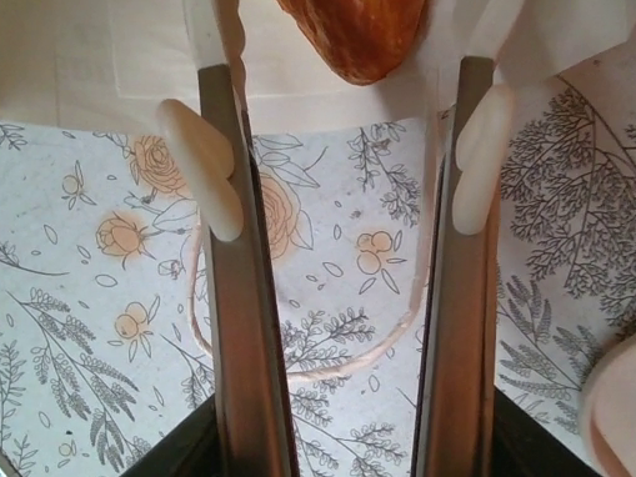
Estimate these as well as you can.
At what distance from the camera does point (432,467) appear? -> Roughly 7.2 cm
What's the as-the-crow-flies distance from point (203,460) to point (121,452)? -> Roughly 17.4 cm
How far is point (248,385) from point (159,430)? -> Roughly 16.0 cm
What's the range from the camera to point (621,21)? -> Roughly 16.3 cm
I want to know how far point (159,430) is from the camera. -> Roughly 21.2 cm
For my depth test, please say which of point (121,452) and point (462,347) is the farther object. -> Point (121,452)
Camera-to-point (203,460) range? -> Roughly 7.0 cm
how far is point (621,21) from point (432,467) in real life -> Roughly 16.8 cm
